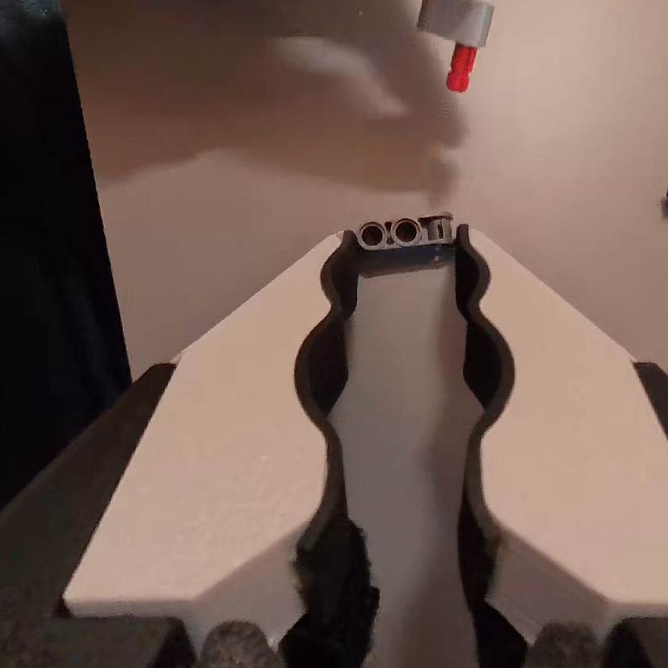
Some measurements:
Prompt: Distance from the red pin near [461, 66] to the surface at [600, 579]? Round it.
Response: Approx. 10 centimetres.

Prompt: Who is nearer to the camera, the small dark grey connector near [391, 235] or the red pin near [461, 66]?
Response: The red pin.

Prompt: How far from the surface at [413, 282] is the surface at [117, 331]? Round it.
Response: Approx. 8 centimetres.

